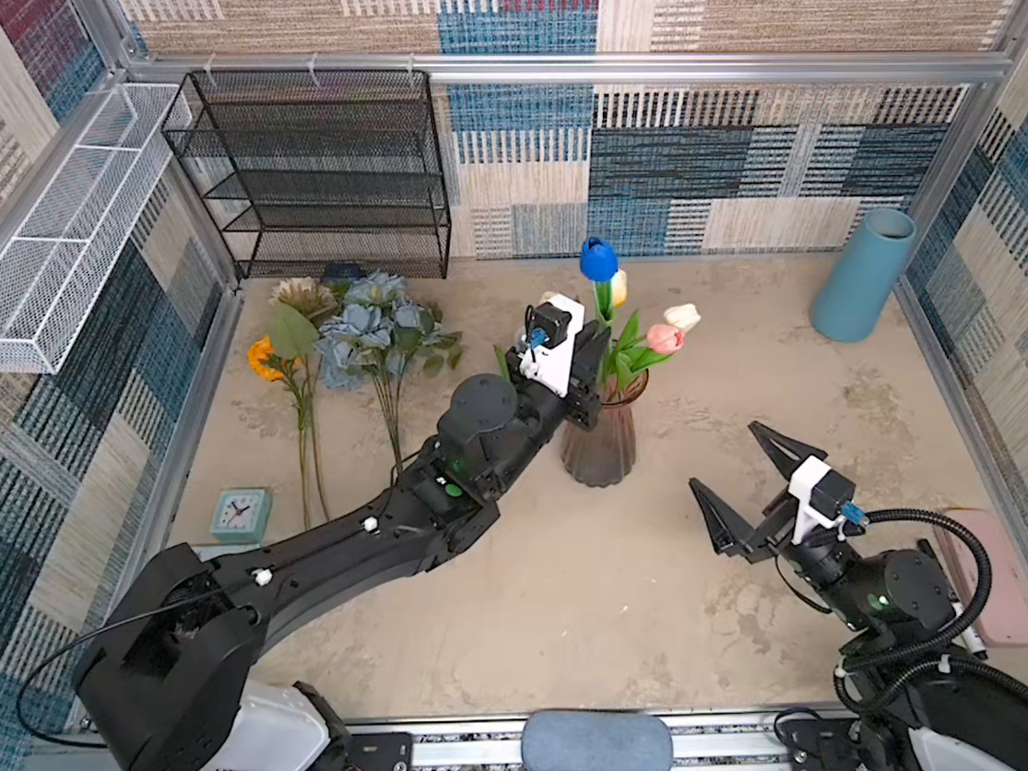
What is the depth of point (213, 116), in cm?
99.8
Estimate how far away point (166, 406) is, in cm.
106.0
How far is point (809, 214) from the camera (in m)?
1.231
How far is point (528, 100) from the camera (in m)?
1.043
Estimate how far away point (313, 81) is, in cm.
95.1
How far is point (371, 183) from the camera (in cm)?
115.6
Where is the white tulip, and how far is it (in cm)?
(682, 315), 83.9 cm
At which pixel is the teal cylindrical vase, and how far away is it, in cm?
(858, 296), 105.8 cm
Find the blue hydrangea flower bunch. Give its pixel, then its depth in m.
(375, 329), 1.005 m
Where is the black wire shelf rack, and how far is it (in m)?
(291, 167), 1.123 m
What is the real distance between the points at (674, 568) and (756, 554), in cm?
23.8
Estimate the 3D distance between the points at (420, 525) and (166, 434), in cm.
67.9
